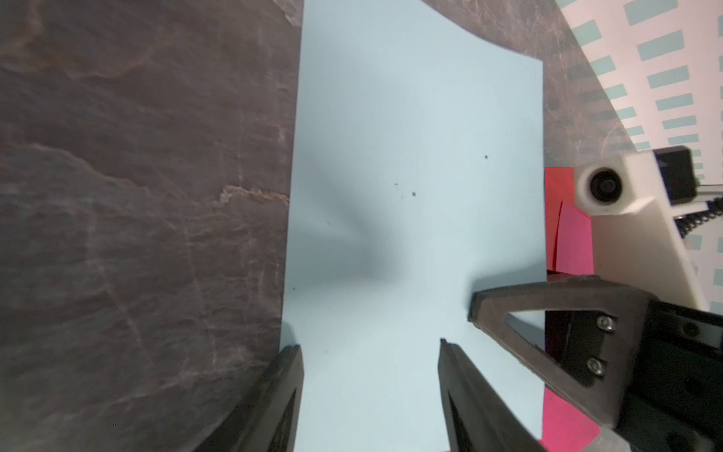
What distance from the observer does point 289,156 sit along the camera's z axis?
9.1 centimetres

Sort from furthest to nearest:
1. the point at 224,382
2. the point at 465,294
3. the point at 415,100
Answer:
the point at 465,294, the point at 415,100, the point at 224,382

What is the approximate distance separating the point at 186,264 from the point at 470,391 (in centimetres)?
8.9

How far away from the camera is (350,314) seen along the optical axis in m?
0.11

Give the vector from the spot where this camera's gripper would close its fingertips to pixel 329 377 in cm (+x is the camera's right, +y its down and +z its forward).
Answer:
(-1.5, 1.2, 1.1)

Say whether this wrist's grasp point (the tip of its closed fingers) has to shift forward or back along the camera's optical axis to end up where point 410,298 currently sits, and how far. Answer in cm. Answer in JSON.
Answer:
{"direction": "forward", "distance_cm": 3.1}

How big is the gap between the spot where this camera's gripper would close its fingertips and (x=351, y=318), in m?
0.02

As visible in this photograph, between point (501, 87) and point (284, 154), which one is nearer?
point (284, 154)

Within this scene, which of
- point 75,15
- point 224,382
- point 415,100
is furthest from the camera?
point 415,100

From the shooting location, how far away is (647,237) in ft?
0.47

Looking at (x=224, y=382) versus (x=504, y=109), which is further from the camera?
(x=504, y=109)

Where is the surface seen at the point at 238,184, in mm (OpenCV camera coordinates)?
(-41, -11, 83)

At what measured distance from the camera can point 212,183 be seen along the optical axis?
0.259 ft

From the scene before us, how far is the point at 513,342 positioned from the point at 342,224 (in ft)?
0.38

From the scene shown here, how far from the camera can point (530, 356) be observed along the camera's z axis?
0.14 metres

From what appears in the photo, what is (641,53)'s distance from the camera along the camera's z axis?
0.27 metres

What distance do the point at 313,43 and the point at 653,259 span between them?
204 mm

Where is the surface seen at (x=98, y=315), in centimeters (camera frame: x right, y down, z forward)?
(-7.0, 2.4, 6.6)

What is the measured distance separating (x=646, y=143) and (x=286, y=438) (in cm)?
63.1

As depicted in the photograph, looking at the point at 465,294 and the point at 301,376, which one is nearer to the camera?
the point at 301,376

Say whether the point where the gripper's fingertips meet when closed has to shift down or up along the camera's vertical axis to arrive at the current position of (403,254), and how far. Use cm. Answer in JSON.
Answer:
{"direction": "up", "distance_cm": 3.5}

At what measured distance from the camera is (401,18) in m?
0.11

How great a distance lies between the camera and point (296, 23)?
0.09 metres

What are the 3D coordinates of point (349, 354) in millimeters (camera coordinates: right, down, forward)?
(-7, 55, 110)

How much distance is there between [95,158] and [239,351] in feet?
0.22

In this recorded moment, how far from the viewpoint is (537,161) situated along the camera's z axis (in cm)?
18.9

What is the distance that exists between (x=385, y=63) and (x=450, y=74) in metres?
0.04
